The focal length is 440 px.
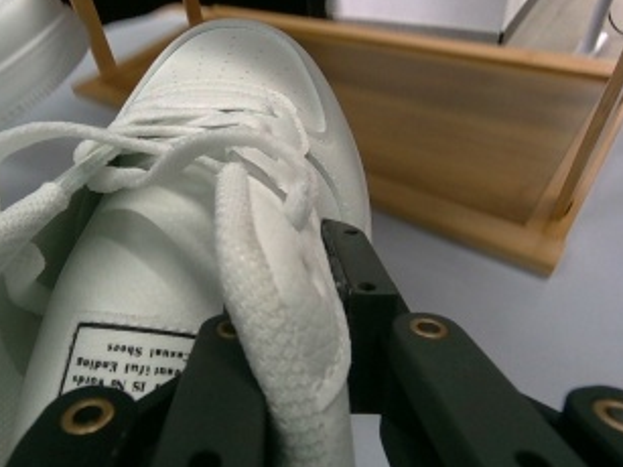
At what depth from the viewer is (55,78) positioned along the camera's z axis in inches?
10.02

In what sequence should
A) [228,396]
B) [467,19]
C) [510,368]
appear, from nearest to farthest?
1. [228,396]
2. [510,368]
3. [467,19]

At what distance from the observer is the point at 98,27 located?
0.434 m

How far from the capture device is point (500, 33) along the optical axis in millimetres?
1669

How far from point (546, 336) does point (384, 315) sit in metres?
0.173

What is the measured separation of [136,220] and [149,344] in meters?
0.034

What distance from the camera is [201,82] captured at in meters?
0.164

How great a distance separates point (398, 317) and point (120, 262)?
0.064m

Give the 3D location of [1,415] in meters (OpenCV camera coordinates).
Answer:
(-0.066, 0.039, 0.087)

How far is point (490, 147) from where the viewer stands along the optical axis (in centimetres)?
31.2

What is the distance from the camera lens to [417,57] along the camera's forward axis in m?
0.410

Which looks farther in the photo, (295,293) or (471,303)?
(471,303)

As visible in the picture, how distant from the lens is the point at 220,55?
0.570 feet

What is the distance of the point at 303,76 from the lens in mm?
177

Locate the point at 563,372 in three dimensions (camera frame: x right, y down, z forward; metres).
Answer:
(0.111, 0.062, 0.207)

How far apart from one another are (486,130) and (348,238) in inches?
10.16

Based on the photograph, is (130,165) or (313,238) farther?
(130,165)

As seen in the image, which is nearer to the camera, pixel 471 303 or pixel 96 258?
pixel 96 258

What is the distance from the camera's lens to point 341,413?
66 millimetres

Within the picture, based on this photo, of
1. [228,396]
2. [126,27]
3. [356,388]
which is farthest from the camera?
[126,27]

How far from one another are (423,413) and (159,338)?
0.055m

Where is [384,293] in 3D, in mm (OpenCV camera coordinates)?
(13, 11, 81)

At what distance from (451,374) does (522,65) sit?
38.2 cm
